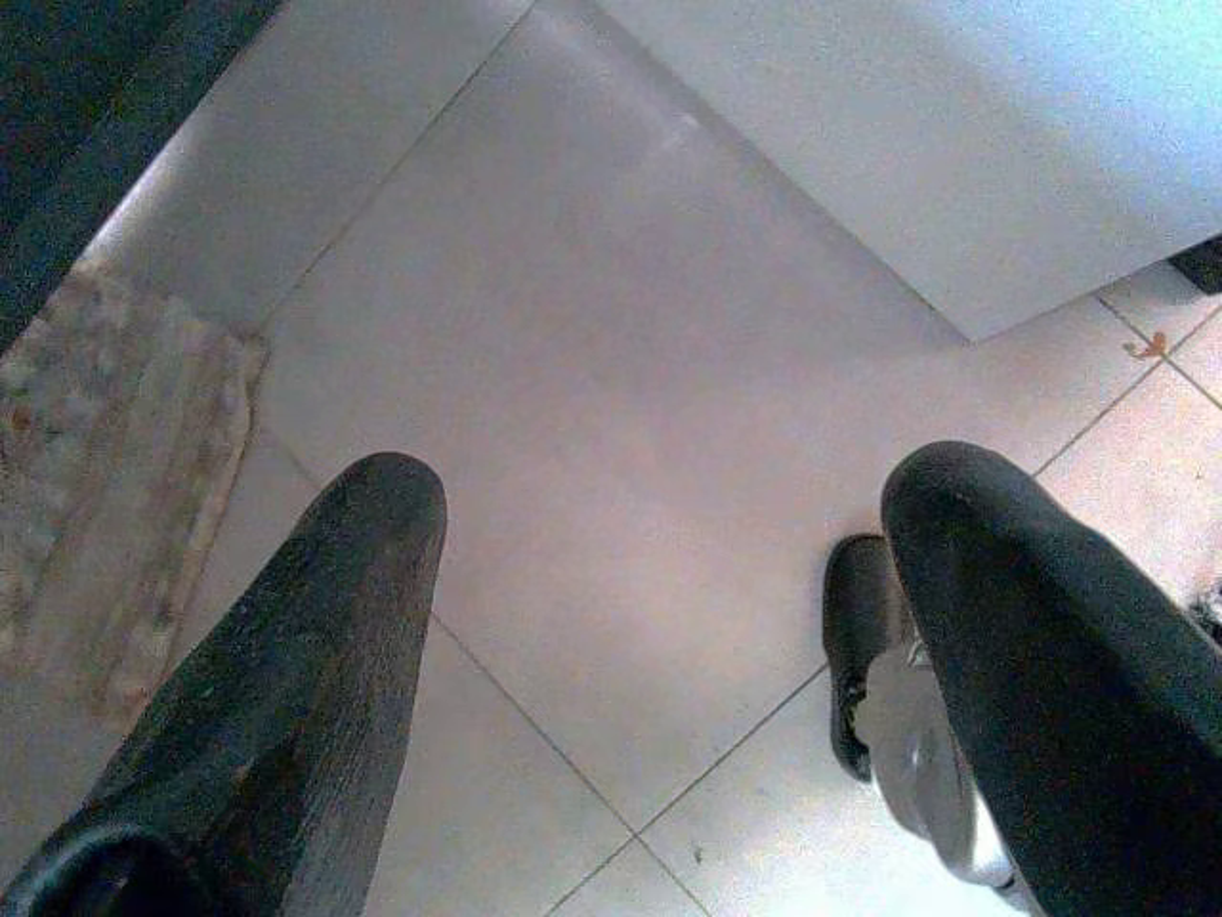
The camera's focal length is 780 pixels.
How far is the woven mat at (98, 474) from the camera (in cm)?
70.5
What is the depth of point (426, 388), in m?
0.687
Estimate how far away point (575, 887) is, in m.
0.673
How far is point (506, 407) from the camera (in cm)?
67.4
